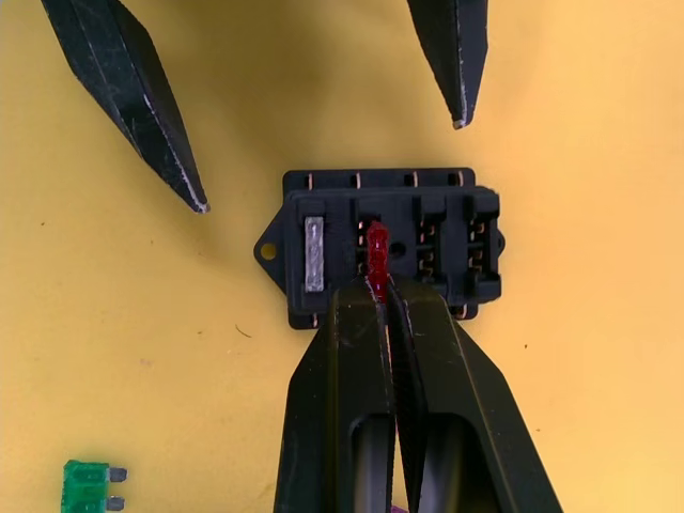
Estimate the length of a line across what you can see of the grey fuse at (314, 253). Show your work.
Actual size ≈ 2.2 cm
Opposite edges: (314, 216), (314, 292)
Size in the image = 292 − 216 = 76 px
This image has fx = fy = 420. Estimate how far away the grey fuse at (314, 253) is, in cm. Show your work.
Distance from the camera = focal length × actual size ÷ size in the image = 420 × 2.2 ÷ 76 = 12.2 cm
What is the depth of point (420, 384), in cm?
6.3
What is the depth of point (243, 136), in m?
0.14
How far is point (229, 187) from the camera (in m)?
0.14
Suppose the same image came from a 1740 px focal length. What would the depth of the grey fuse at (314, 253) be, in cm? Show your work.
Distance from the camera = focal length × actual size ÷ size in the image = 1740 × 2.2 ÷ 76 = 50.4 cm
